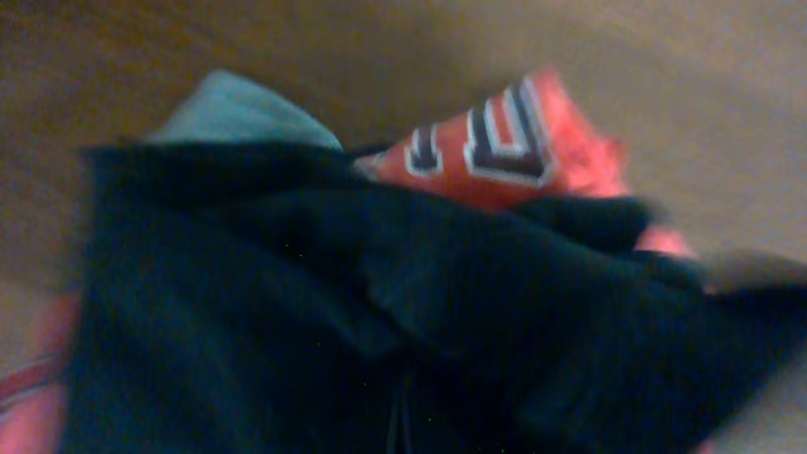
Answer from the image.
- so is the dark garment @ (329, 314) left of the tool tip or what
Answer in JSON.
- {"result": true}
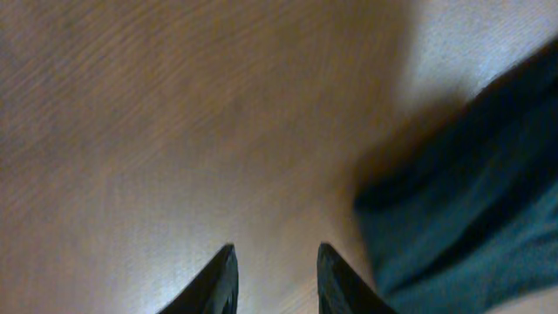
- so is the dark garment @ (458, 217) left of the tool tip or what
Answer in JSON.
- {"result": false}
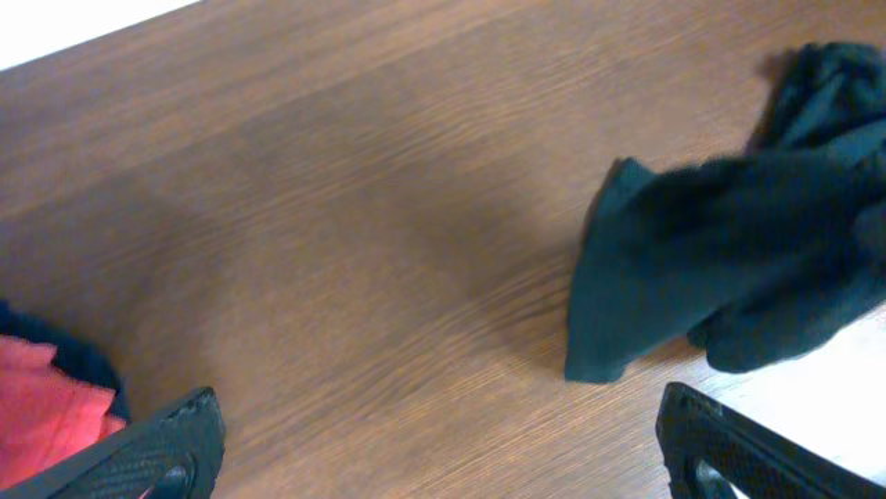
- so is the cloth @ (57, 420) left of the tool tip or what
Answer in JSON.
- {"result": true}
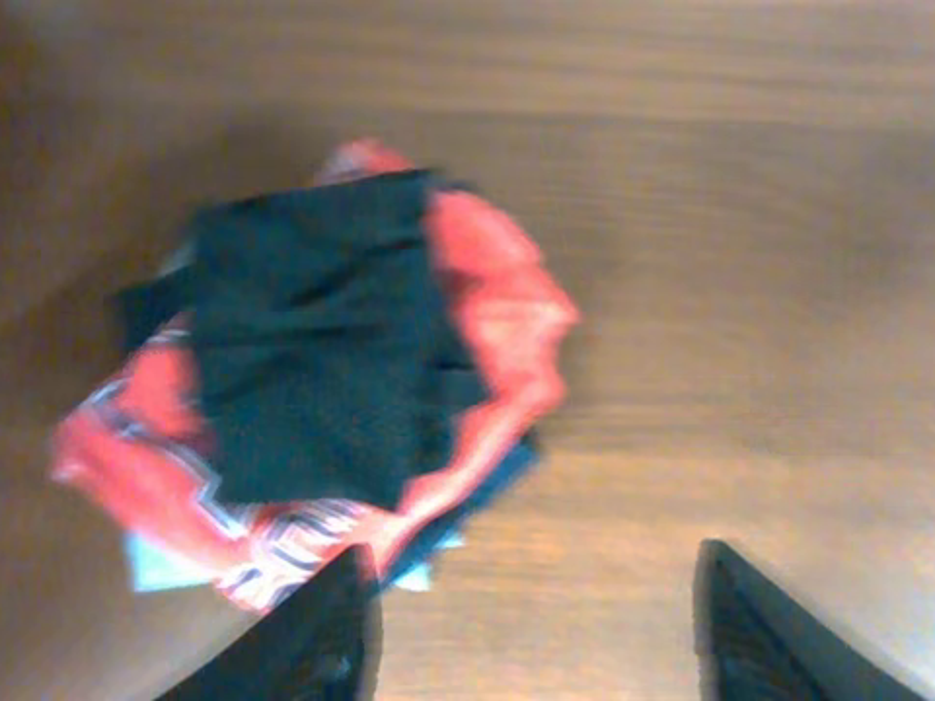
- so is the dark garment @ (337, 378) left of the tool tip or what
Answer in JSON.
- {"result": true}
